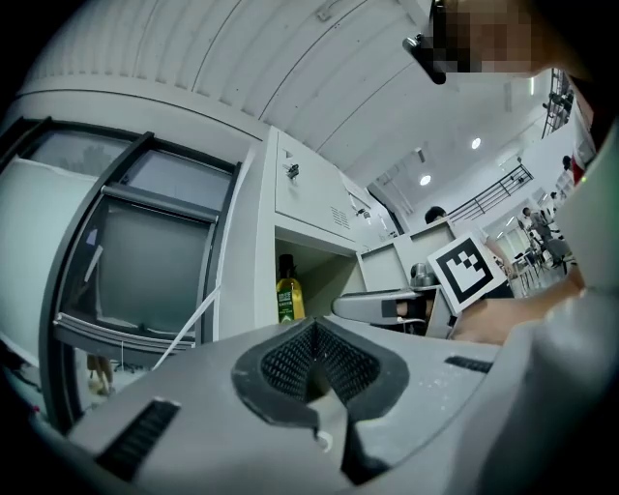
Measured point to point, pixel x=190, y=255 and the bottle at x=285, y=291 are 818 millimeters apart.
In this photo, of pixel x=372, y=187 and the bottle at x=285, y=291, the one closer to the camera is the bottle at x=285, y=291.
Straight-line distance, pixel x=398, y=145 to pixel x=372, y=187: 3350 millimeters.
The range from the camera to pixel x=320, y=184 is 442 millimeters.
Seen from the camera, pixel x=190, y=255 lies at a depth of 740 millimeters.
